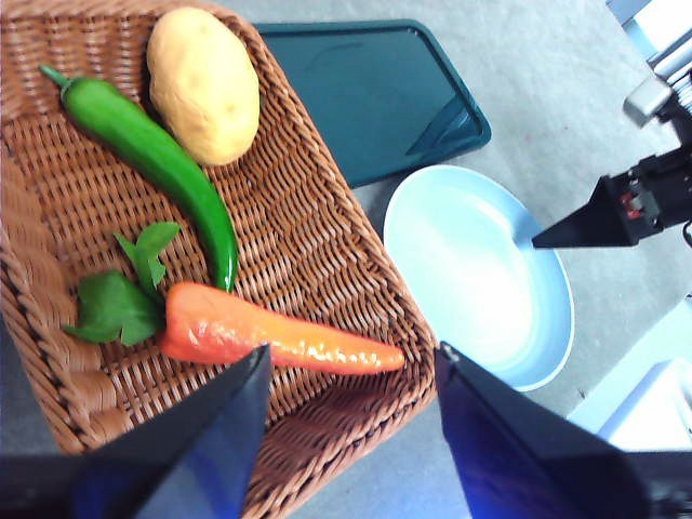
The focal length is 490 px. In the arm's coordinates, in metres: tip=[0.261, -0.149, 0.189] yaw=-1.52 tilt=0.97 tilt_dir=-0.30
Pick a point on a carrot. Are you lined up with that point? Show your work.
Carrot: pixel (214, 327)
Going straight down, the gripper lands at: (212, 456)
Offset right in the image ≈ -0.016 m
Offset up in the image ≈ 0.056 m
Image right, in the arm's axes = (cos(yaw), sin(yaw)) = (cos(-1.52), sin(-1.52)) = (0.051, -0.999)
Image up, in the arm's axes = (-sin(yaw), cos(yaw)) = (0.999, 0.051)
Move = offset right · image right + offset up · image up = -0.016 · (0.051, -0.999) + 0.056 · (0.999, 0.051) = (0.055, 0.019) m
Goal = tip + move = (0.261, -0.149) + (0.055, 0.019) = (0.316, -0.130) m
Length of the move = √(0.055² + 0.019²) = 0.058 m
Lined up (within 0.02 m)? 0.058 ≥ 0.02, so no
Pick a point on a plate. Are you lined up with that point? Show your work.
Plate: pixel (493, 294)
Going straight down, the gripper lands at: (212, 456)
Offset right in the image ≈ 0.225 m
Offset up in the image ≈ 0.148 m
Image right, in the arm's axes = (cos(yaw), sin(yaw)) = (cos(-1.52), sin(-1.52)) = (0.051, -0.999)
Image up, in the arm's axes = (-sin(yaw), cos(yaw)) = (0.999, 0.051)
Move = offset right · image right + offset up · image up = 0.225 · (0.051, -0.999) + 0.148 · (0.999, 0.051) = (0.159, -0.217) m
Goal = tip + move = (0.261, -0.149) + (0.159, -0.217) = (0.420, -0.366) m
Length of the move = √(0.159² + (-0.217)²) = 0.269 m
Lined up (within 0.02 m)? 0.269 ≥ 0.02, so no
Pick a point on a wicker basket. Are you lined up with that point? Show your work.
Wicker basket: pixel (316, 264)
Going straight down, the gripper lands at: (212, 456)
Offset right in the image ≈ 0.046 m
Offset up in the image ≈ 0.119 m
Image right, in the arm's axes = (cos(yaw), sin(yaw)) = (cos(-1.52), sin(-1.52)) = (0.051, -0.999)
Image up, in the arm's axes = (-sin(yaw), cos(yaw)) = (0.999, 0.051)
Move = offset right · image right + offset up · image up = 0.046 · (0.051, -0.999) + 0.119 · (0.999, 0.051) = (0.121, -0.040) m
Goal = tip + move = (0.261, -0.149) + (0.121, -0.040) = (0.382, -0.189) m
Length of the move = √(0.121² + (-0.040)²) = 0.127 m
Lined up (within 0.02 m)? 0.127 ≥ 0.02, so no
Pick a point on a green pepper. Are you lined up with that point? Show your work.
Green pepper: pixel (94, 103)
Going straight down, the gripper lands at: (212, 456)
Offset right in the image ≈ -0.101 m
Offset up in the image ≈ 0.176 m
Image right, in the arm's axes = (cos(yaw), sin(yaw)) = (cos(-1.52), sin(-1.52)) = (0.051, -0.999)
Image up, in the arm's axes = (-sin(yaw), cos(yaw)) = (0.999, 0.051)
Move = offset right · image right + offset up · image up = -0.101 · (0.051, -0.999) + 0.176 · (0.999, 0.051) = (0.171, 0.110) m
Goal = tip + move = (0.261, -0.149) + (0.171, 0.110) = (0.432, -0.039) m
Length of the move = √(0.171² + 0.110²) = 0.203 m
Lined up (within 0.02 m)? 0.203 ≥ 0.02, so no
